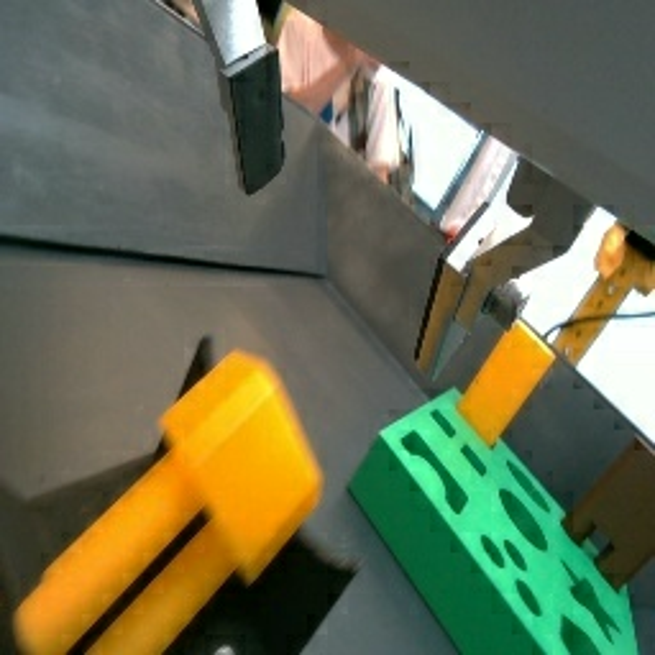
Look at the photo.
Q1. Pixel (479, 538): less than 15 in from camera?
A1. Yes.

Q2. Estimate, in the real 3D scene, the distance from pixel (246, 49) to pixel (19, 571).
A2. Roughly 6 in.

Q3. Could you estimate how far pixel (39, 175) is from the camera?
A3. Roughly 12 in.

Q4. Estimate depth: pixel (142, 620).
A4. Roughly 6 in.

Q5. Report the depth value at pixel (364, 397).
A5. Roughly 18 in.

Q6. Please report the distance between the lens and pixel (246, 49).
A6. Roughly 5 in.

